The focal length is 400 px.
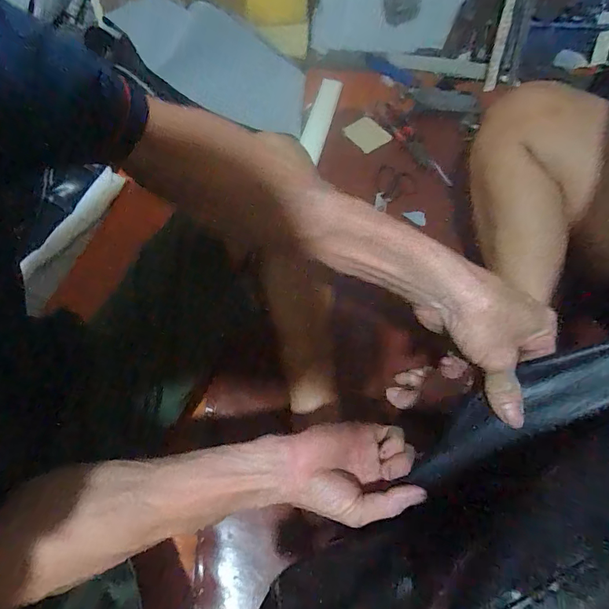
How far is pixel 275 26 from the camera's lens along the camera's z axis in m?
0.909

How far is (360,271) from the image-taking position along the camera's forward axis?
1.018 ft

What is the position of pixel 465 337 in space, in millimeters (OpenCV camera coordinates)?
(112, 24, 293)

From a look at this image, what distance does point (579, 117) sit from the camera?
0.523 meters

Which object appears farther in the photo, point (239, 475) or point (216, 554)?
point (216, 554)

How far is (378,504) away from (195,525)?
6.05 inches

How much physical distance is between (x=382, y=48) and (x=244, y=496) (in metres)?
1.068

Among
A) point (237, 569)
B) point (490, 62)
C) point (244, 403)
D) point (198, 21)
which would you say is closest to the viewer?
point (237, 569)

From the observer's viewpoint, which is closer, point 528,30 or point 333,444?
point 333,444

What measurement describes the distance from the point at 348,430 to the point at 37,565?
0.863 ft

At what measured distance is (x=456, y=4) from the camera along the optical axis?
2.935ft

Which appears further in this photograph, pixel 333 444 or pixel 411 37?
pixel 411 37

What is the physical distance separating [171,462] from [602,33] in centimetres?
126.4

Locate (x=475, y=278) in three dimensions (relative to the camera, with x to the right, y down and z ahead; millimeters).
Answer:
(113, -17, 279)

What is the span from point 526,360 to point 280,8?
3.078 ft

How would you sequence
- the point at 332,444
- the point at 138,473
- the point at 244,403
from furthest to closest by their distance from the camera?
the point at 244,403
the point at 332,444
the point at 138,473

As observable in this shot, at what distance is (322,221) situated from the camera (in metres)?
0.296

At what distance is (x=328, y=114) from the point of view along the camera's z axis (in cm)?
94.5

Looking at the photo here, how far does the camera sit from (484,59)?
96.3cm

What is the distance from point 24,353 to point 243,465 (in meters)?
0.332

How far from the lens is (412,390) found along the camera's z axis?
2.064ft

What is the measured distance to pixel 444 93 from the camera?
928mm

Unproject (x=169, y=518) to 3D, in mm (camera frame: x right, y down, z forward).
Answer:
(-109, 173, 309)
